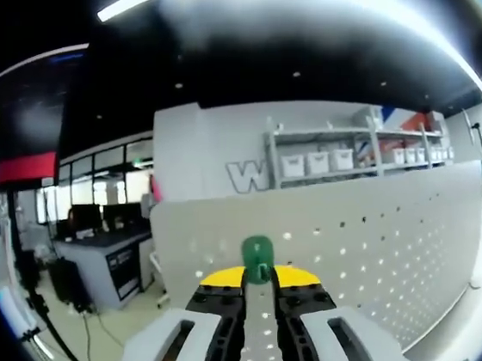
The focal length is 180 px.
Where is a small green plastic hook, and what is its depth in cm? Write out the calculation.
Pixel: (256, 257)
Opposite edges: (243, 262), (274, 257)
Apparent size = √((274 − 243)² + (262 − 257)²) = 31 px
Physical size ≈ 2.5 cm
Distance = focal length × physical size ÷ apparent size = 180 × 2.5 ÷ 31 = 14.5 cm
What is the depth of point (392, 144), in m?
2.854
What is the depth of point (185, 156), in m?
2.457
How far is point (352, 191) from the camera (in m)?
0.150
